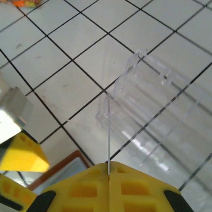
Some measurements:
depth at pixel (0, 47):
39.5 centimetres
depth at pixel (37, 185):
26.5 centimetres
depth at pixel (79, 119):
30.7 centimetres
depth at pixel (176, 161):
26.5 centimetres
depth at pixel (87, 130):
29.8 centimetres
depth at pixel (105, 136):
29.1 centimetres
